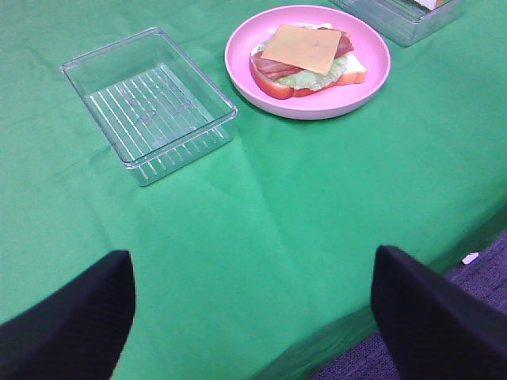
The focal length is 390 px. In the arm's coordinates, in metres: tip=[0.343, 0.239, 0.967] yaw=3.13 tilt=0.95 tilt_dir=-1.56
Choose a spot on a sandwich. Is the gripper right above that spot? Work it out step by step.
Sandwich: at (303, 61)
Where the gripper would land: (252, 375)
Gap right in the picture ≈ 0.063 m
Gap up in the picture ≈ 0.350 m
Picture right, in the arm's axes = (cos(yaw), sin(yaw)) = (cos(3.13), sin(3.13)) = (-1.000, 0.012)
Picture up, in the arm's axes = (-sin(yaw), cos(yaw)) = (-0.012, -1.000)
Move = gap right × picture right + gap up × picture up = 0.063 × (-1.000, 0.012) + 0.350 × (-0.012, -1.000) = (-0.067, -0.349) m
Target = tip + move = (0.343, 0.239) + (-0.067, -0.349) = (0.276, -0.110) m
Length of the move = √((-0.067)² + (-0.349)²) = 0.355 m
Lined up (within 0.02 m)? 0.355 ≥ 0.02, so no
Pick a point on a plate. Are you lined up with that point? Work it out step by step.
Plate: at (337, 100)
Where the gripper would land: (252, 375)
Gap right in the picture ≈ 0.104 m
Gap up in the picture ≈ 0.306 m
Picture right, in the arm's axes = (cos(yaw), sin(yaw)) = (cos(3.13), sin(3.13)) = (-1.000, 0.012)
Picture up, in the arm's axes = (-sin(yaw), cos(yaw)) = (-0.012, -1.000)
Move = gap right × picture right + gap up × picture up = 0.104 × (-1.000, 0.012) + 0.306 × (-0.012, -1.000) = (-0.108, -0.305) m
Target = tip + move = (0.343, 0.239) + (-0.108, -0.305) = (0.235, -0.066) m
Length of the move = √((-0.108)² + (-0.305)²) = 0.324 m
Lined up (within 0.02 m)? 0.324 ≥ 0.02, so no
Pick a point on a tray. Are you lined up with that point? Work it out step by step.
Tray: at (162, 115)
Where the gripper would land: (252, 375)
Gap right in the picture ≈ -0.113 m
Gap up in the picture ≈ 0.288 m
Picture right, in the arm's axes = (cos(yaw), sin(yaw)) = (cos(3.13), sin(3.13)) = (-1.000, 0.012)
Picture up, in the arm's axes = (-sin(yaw), cos(yaw)) = (-0.012, -1.000)
Move = gap right × picture right + gap up × picture up = -0.113 × (-1.000, 0.012) + 0.288 × (-0.012, -1.000) = (0.110, -0.289) m
Target = tip + move = (0.343, 0.239) + (0.110, -0.289) = (0.453, -0.050) m
Length of the move = √(0.110² + (-0.289)²) = 0.309 m
Lined up (within 0.02 m)? 0.309 ≥ 0.02, so no
